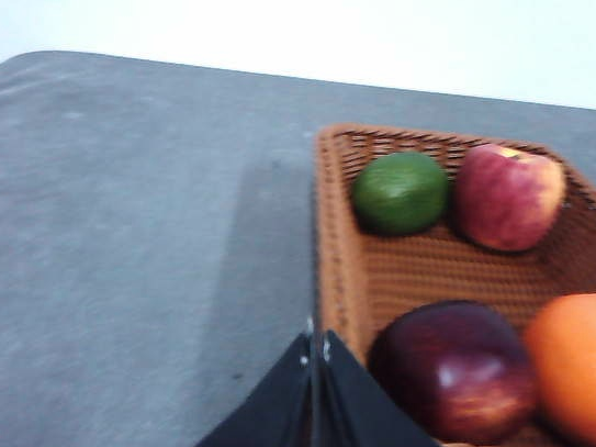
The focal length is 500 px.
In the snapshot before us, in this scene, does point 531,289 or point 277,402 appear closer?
point 277,402

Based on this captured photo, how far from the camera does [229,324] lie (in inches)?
11.47

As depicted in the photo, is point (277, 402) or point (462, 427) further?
point (462, 427)

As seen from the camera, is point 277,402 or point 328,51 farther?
point 328,51

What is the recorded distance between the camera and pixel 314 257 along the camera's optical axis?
353 mm

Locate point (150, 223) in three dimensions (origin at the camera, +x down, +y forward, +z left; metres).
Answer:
(0.000, 0.371, 0.107)

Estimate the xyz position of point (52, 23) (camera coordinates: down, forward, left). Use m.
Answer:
(-0.265, 0.683, 0.326)

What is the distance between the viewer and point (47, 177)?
412 mm

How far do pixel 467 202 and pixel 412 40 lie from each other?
1.355 feet

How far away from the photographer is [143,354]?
268 mm

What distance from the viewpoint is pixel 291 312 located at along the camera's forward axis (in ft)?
0.996

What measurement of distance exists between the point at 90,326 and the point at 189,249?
0.087 meters

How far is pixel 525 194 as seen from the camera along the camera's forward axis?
319 mm

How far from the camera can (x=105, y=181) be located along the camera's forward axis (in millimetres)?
415

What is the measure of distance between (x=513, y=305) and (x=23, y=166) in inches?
15.42

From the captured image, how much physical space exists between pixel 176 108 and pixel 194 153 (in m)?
0.118

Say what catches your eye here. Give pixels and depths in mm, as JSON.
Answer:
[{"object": "green fruit", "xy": [401, 193], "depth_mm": 330}, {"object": "dark purple fruit", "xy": [456, 369], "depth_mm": 189}]

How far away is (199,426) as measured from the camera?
0.769 ft
